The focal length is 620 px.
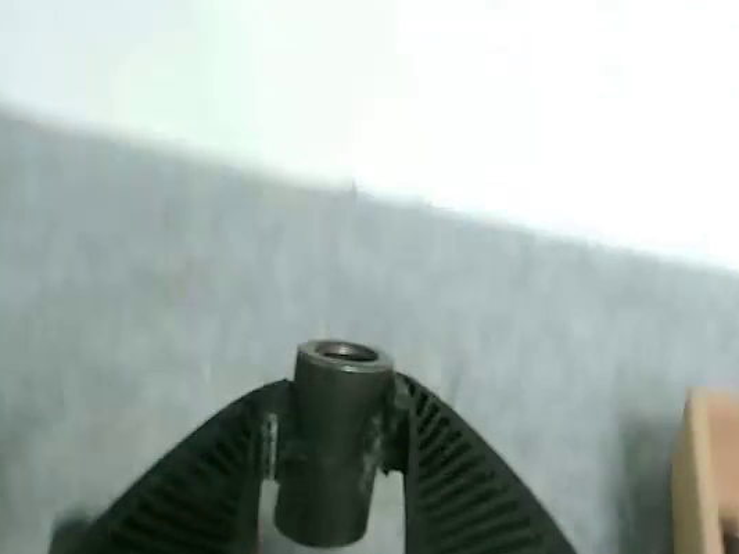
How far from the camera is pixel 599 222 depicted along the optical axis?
0.43m

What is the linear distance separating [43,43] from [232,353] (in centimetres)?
42.5

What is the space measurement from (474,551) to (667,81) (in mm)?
362

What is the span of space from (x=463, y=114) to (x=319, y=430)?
1.168 ft

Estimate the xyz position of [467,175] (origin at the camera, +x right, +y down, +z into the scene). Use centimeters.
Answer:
(7.2, -7.4, 45.5)

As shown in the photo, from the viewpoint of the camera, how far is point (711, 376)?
0.999 feet

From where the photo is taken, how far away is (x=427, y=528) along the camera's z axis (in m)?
0.09

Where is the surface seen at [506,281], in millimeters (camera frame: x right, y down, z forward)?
(81, 3, 368)

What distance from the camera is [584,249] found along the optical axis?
401 millimetres

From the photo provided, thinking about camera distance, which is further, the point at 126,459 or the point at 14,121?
the point at 14,121

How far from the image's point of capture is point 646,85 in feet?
1.23

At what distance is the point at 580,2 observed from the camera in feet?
1.21

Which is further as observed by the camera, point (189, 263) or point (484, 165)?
point (484, 165)

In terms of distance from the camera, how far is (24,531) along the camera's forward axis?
0.22 metres

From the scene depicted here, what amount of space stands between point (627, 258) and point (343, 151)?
22.4 cm

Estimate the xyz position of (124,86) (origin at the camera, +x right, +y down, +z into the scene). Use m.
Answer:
(-0.216, -0.168, 0.553)

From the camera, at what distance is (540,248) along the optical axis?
0.40 m

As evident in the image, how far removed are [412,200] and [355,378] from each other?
1.149ft

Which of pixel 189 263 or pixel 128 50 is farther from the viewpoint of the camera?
pixel 128 50

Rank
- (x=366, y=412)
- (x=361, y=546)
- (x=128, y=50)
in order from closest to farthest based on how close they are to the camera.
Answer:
(x=366, y=412)
(x=361, y=546)
(x=128, y=50)

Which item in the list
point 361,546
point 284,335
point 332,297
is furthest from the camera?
point 332,297

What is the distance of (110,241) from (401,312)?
19.3 centimetres

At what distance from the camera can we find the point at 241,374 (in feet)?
0.96
